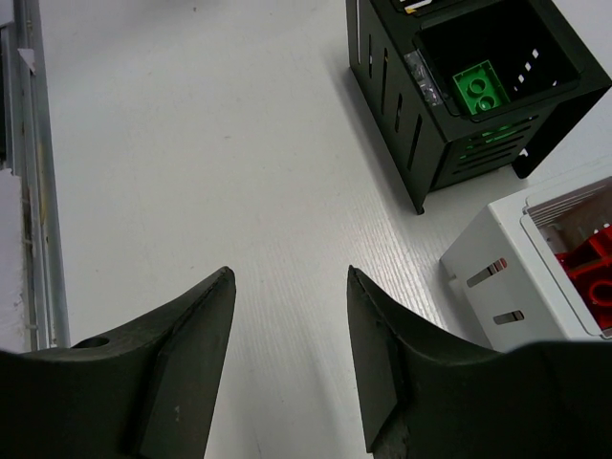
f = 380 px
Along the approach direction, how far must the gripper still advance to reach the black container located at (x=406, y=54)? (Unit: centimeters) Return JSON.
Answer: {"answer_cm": 17.1}
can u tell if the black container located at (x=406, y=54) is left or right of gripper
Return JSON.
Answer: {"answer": "right"}
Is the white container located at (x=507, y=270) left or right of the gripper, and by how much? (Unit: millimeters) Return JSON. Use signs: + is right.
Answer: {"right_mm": 124}
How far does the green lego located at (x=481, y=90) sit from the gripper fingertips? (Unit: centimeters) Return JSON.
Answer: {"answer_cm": 26.0}
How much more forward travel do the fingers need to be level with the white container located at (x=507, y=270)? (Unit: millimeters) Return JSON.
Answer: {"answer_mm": 41}
